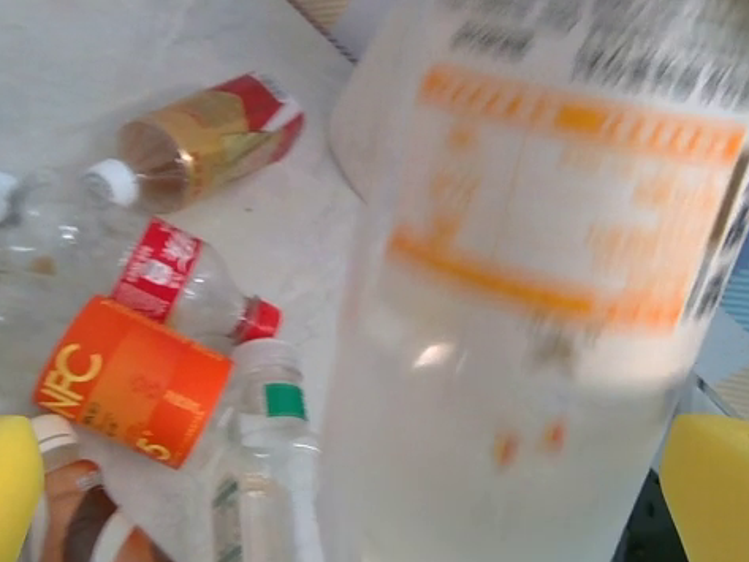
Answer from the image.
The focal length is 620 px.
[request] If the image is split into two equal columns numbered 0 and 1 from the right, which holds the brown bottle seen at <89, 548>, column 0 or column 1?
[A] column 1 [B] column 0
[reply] [A]
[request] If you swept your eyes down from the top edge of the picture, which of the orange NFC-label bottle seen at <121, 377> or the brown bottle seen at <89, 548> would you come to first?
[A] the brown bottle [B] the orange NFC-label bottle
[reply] [B]
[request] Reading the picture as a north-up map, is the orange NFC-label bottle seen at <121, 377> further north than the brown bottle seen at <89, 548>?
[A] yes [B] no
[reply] [A]
